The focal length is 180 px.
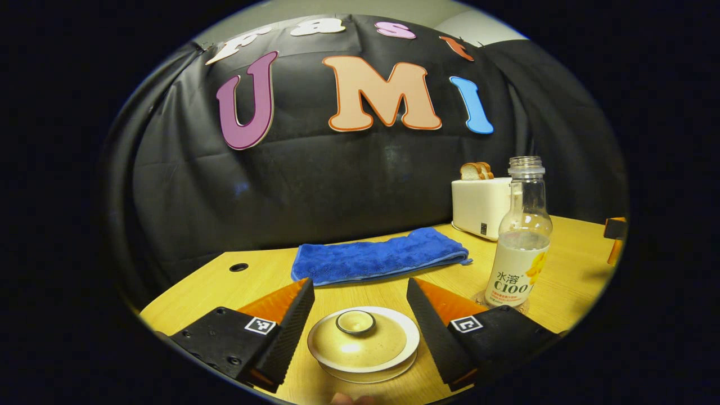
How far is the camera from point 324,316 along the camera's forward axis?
193mm

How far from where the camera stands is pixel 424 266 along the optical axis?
0.280 metres

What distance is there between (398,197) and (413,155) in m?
0.140

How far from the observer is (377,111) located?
1.331 feet

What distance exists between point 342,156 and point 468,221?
0.384 meters

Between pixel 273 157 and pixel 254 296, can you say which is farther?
pixel 273 157

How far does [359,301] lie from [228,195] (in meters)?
0.473

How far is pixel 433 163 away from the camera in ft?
1.556

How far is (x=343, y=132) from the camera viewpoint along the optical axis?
1.374ft

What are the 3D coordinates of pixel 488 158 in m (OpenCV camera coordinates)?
(0.454, -0.190, 0.491)

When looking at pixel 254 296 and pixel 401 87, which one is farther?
pixel 401 87

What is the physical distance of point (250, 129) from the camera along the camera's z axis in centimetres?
35.8

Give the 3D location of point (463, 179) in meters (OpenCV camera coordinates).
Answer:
(0.292, -0.084, 0.438)

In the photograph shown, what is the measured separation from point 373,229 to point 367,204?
0.086 meters

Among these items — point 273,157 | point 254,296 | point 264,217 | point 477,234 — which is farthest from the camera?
point 264,217

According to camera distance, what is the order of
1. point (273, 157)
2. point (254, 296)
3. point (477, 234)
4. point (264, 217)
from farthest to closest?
point (264, 217)
point (273, 157)
point (477, 234)
point (254, 296)

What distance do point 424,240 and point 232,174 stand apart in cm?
53.9

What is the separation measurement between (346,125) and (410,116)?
18.5 centimetres

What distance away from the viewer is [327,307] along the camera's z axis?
215mm

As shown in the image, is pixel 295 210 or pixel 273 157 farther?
pixel 295 210

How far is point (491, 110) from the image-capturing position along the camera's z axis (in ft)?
1.495

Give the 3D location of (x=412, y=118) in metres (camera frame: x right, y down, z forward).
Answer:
(0.148, -0.277, 0.430)

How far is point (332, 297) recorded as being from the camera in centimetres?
24.0
